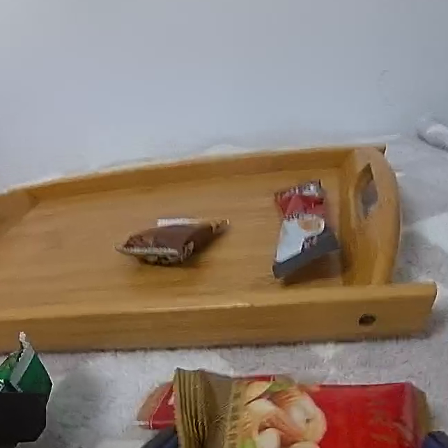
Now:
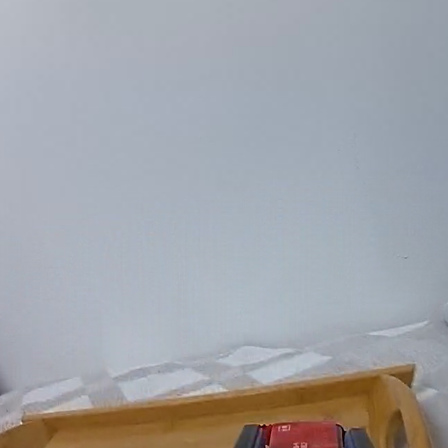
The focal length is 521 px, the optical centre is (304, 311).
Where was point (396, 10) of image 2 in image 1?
out of view
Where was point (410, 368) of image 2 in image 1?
[381, 147]
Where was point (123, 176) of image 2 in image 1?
out of view
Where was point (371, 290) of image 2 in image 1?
[348, 101]
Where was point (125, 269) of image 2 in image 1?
[114, 68]
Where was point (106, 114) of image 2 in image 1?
out of view
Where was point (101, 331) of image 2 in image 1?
[84, 129]
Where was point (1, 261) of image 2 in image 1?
out of view
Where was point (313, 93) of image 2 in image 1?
out of view
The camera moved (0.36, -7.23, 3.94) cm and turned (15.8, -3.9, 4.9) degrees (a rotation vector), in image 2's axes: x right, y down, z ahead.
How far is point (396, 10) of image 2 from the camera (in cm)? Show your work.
Match in image 1: out of view, so can't triangulate
Depth ≈ 55.7 cm
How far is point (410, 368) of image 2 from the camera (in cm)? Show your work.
Match in image 1: (381, 147)
Lens distortion: too large to triangulate
Depth ≈ 41.3 cm
